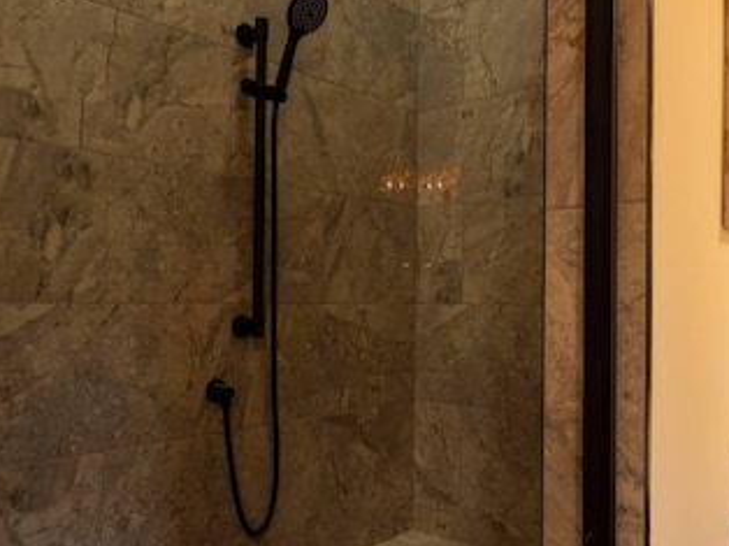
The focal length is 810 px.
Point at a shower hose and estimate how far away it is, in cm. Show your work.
Location: (272, 354)
Edges: (249, 535), (277, 103)
Size in pixels = sqrt((277 - 249)**2 + (535 - 103)**2) = 433 px
Real size ~ 77.0 cm
Depth = focal length * real size / size in pixels = 810 * 77.0 / 433 = 144.0 cm
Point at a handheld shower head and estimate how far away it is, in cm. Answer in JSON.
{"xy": [298, 29], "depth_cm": 152.3}
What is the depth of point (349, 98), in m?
1.686
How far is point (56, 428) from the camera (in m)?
1.228
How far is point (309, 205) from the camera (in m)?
1.606
